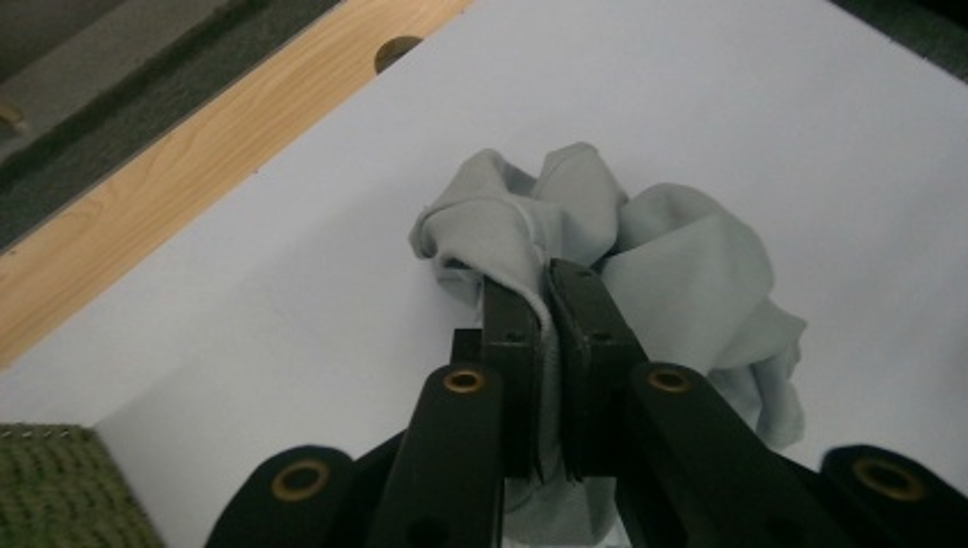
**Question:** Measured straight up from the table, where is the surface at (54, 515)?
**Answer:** 5.3 cm

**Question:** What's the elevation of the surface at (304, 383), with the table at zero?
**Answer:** 0.0 cm

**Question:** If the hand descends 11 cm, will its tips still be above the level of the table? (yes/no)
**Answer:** Yes

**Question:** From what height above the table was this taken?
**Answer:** 30.0 cm

